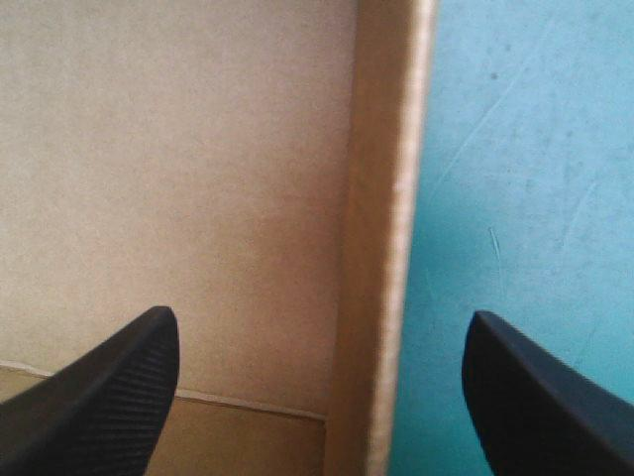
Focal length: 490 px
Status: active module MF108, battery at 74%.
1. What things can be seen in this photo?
The photo shows part of a brown cardboard box, a scuffed blue surface and two dark gripper fingers.
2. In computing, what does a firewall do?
It filters network traffic.
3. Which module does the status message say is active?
The active module is MF108.
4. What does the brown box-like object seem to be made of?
It seems to be made of cardboard.
5. Let me know the depth of the tray floor near (178, 149). Give it in cm. A rough figure will do.
18 cm.
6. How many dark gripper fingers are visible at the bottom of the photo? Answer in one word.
Two
7. How big is the depth gap between point (467, 252) and point (464, 380) (cm)? A rough figure will do.
5 cm.
